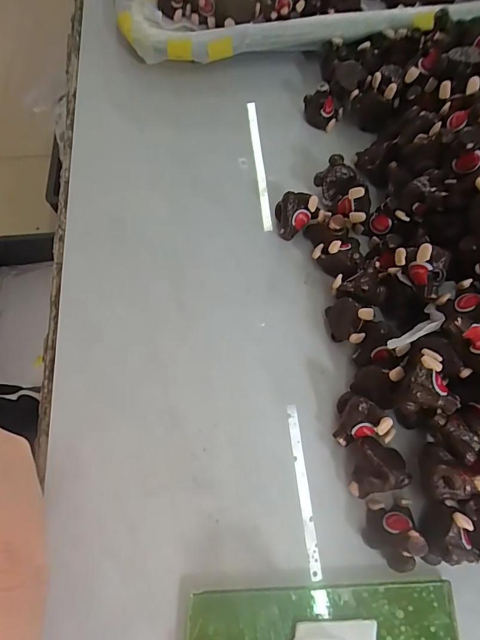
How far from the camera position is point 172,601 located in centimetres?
15.0

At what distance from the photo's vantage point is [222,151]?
235 mm

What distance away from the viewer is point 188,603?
0.15m

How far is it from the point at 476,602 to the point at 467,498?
0.04m

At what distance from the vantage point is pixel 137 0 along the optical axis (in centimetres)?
25.5

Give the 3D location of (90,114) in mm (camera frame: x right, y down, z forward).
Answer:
(-102, -140, 262)

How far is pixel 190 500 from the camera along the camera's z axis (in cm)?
16.4

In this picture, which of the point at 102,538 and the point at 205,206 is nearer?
the point at 102,538

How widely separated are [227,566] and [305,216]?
0.17 metres

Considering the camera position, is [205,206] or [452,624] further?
[205,206]

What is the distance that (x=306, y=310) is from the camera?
19.7cm

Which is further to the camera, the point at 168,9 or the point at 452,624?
the point at 168,9

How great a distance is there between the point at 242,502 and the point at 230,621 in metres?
0.04

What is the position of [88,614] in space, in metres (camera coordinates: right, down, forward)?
(-0.058, 0.113, 0.147)

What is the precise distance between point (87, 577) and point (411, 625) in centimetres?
12.6

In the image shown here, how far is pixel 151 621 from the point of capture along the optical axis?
0.15 m

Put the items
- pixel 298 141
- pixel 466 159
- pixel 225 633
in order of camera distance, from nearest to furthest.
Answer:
pixel 225 633
pixel 466 159
pixel 298 141

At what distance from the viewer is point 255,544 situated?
0.16 meters

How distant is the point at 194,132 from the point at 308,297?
0.13 m

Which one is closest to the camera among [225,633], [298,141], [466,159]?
[225,633]

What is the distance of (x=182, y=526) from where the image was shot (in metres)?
0.16

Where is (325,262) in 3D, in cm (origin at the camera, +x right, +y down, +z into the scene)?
(4.3, -2.9, 19.3)
